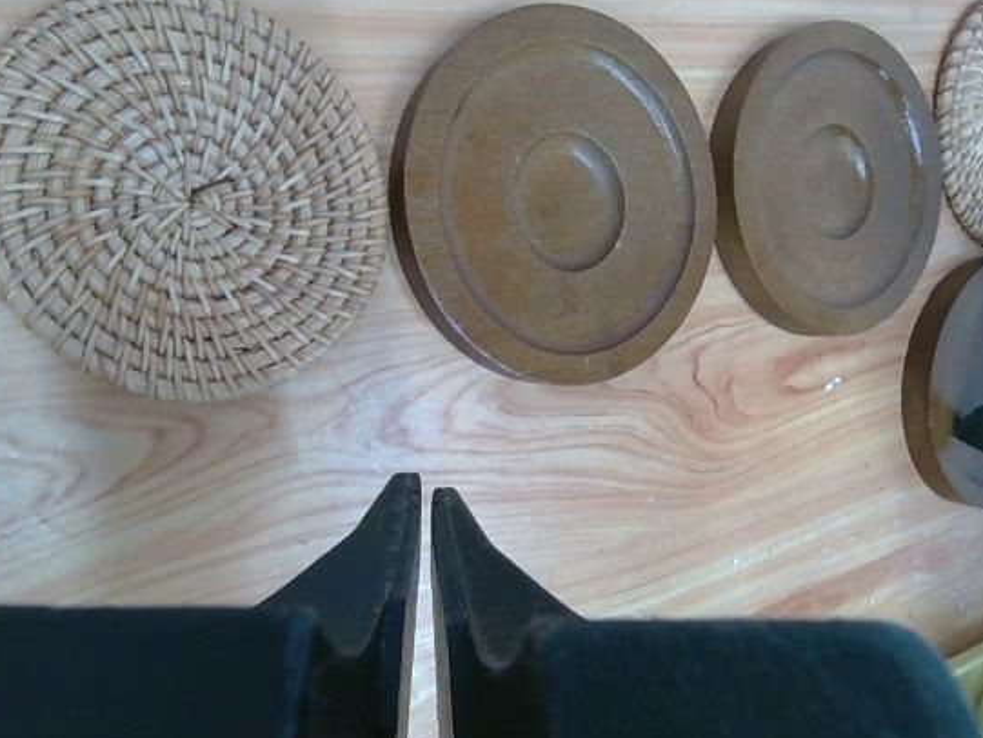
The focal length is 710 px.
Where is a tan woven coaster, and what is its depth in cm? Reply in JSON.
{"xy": [169, 191], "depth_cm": 16.8}
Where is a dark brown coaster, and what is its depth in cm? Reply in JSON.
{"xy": [553, 195], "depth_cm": 21.0}
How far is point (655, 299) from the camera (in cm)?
22.3
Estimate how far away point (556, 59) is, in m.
0.203
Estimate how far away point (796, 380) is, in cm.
26.6
